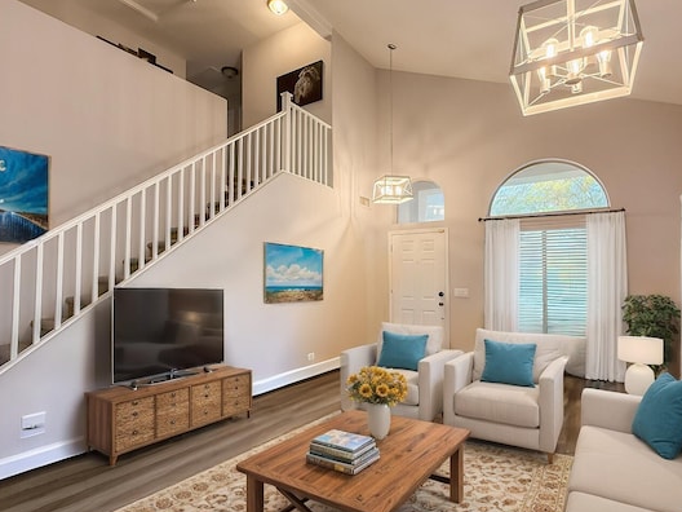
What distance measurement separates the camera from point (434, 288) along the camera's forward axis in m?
6.87

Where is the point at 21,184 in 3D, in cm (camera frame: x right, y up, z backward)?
(-300, 67, -399)

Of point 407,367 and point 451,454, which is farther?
point 407,367

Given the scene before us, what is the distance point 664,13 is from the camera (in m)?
3.34

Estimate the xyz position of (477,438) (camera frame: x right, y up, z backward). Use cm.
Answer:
(116, -156, -362)

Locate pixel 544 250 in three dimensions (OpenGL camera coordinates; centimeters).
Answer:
(290, 8, -605)

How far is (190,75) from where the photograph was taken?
797 centimetres

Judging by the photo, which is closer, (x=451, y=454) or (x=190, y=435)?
(x=451, y=454)

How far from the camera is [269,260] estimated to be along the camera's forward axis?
5.29 metres

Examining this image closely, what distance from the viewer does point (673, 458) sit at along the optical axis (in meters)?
2.20

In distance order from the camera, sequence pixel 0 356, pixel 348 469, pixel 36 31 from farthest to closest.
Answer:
pixel 36 31 → pixel 0 356 → pixel 348 469

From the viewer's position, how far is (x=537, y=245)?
610 centimetres

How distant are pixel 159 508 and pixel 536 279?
5400 millimetres

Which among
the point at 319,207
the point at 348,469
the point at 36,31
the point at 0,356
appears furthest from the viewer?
the point at 319,207

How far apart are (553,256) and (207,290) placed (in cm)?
468

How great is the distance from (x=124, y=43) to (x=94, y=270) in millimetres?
4526

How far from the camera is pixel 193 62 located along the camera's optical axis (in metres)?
7.51

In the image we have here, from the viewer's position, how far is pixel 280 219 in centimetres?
552

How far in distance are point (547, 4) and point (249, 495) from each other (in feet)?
9.28

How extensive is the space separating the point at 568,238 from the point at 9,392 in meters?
6.33

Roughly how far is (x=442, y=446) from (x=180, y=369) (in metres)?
2.52

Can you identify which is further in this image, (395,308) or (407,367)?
(395,308)

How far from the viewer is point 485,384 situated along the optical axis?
370 cm
